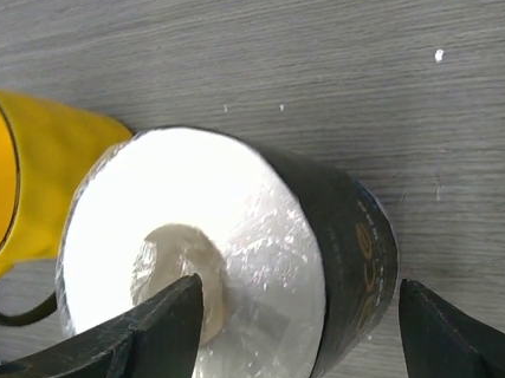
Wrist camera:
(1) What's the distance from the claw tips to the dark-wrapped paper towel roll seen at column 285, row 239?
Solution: I'd put it at 2.8 cm.
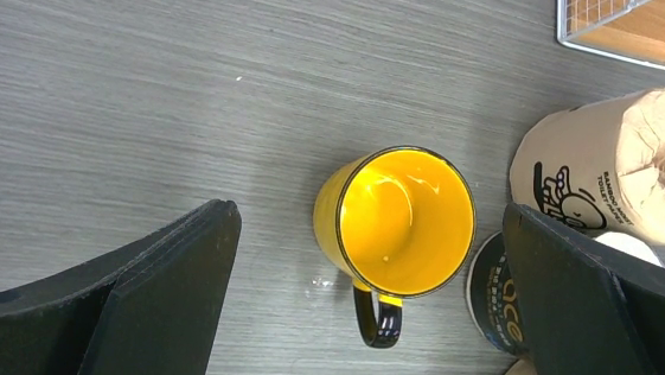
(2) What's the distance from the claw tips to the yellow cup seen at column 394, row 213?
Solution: I'd put it at 19.7 cm.
